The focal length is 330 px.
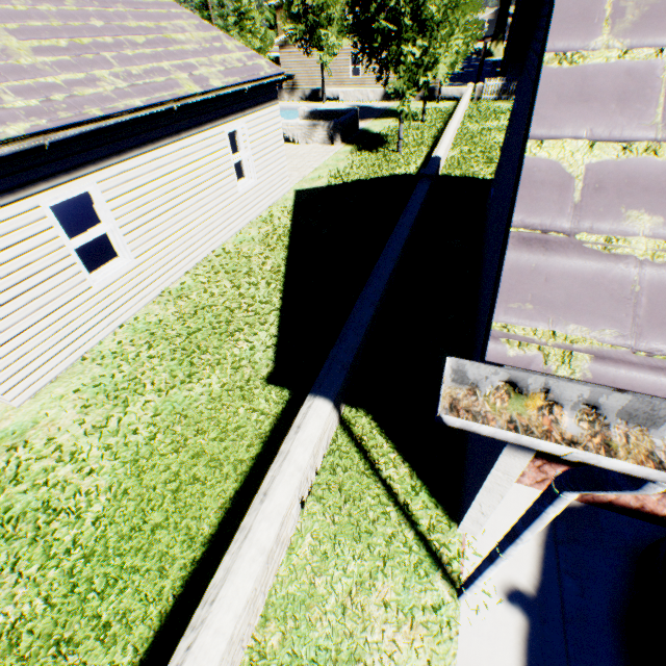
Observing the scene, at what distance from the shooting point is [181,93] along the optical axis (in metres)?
6.91

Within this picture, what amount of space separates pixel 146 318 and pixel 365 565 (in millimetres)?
6185

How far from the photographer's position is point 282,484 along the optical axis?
137 inches

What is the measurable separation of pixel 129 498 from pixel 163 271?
5.08 m

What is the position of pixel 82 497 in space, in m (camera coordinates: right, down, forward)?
(-3.24, 2.13, 4.31)

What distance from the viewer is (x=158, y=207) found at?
7.18 meters

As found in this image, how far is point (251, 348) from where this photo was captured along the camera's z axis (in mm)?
6148

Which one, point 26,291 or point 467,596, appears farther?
point 26,291

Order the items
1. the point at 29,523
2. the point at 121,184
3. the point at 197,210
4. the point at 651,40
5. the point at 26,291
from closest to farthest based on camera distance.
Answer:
the point at 651,40 → the point at 29,523 → the point at 26,291 → the point at 121,184 → the point at 197,210

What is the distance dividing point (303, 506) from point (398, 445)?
1.46 metres

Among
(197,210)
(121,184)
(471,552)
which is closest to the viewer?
(471,552)

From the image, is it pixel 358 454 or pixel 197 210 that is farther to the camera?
pixel 197 210

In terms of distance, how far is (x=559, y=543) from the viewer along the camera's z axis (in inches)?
144

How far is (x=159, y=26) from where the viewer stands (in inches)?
297

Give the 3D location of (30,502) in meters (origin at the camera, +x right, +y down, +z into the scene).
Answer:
(-3.89, 2.17, 4.28)

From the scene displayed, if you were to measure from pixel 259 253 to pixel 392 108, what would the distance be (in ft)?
70.1

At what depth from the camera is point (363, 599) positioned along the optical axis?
3371mm

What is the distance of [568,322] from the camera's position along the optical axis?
1.07 metres

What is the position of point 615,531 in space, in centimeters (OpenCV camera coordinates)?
(316, 222, 372)

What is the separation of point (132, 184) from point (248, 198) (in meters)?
4.00

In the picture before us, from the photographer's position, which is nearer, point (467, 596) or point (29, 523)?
point (467, 596)

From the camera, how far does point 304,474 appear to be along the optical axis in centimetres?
380

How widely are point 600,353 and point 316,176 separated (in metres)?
14.1
